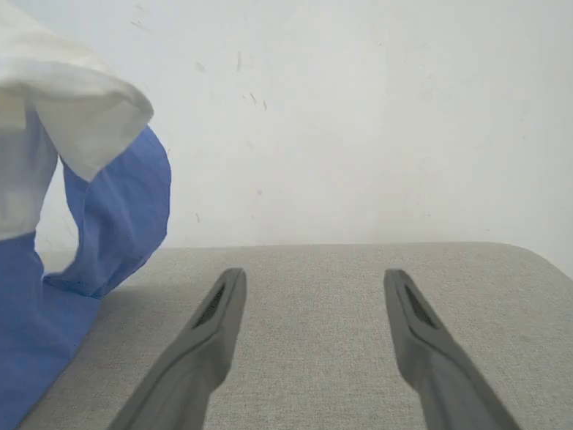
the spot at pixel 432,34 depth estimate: 54.3 centimeters.
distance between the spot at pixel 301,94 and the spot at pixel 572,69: 43.7 centimeters.
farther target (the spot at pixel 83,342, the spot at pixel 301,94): The spot at pixel 301,94.
